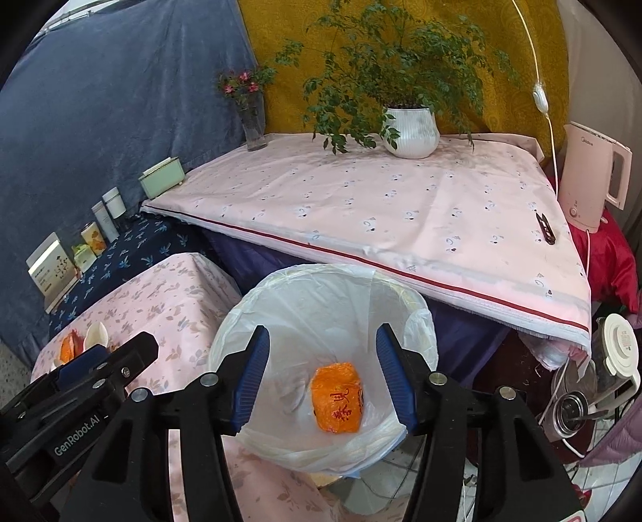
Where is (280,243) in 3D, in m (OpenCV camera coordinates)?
(-0.069, -0.042, 0.399)

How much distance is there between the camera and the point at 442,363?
565 mm

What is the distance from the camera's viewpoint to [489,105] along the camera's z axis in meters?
0.493

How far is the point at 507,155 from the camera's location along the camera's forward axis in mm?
514

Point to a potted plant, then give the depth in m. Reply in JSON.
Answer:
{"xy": [409, 133], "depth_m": 0.512}

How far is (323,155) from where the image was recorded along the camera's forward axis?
2.258 feet

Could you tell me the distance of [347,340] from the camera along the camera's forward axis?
413mm

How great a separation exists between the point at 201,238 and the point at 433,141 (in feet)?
2.778

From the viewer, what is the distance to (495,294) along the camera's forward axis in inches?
8.92

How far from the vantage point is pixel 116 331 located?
1.096 ft

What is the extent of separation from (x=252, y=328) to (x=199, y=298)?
0.127 metres

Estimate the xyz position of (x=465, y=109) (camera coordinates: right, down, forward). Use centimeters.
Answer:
(44.6, -50.3, 56.1)

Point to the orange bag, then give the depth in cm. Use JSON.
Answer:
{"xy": [337, 398], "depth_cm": 39.4}

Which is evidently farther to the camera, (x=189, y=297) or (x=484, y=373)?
(x=484, y=373)

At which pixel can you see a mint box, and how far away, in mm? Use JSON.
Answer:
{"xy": [163, 177], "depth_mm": 795}

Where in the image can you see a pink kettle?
(594,177)

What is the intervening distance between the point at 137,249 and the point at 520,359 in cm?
113.7

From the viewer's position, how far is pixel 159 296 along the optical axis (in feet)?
1.248

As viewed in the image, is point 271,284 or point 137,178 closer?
point 271,284

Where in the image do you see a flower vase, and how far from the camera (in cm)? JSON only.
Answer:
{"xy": [253, 129], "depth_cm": 97.9}

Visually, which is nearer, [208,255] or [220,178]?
[220,178]

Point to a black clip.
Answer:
(545, 228)

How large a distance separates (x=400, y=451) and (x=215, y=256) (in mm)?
1022
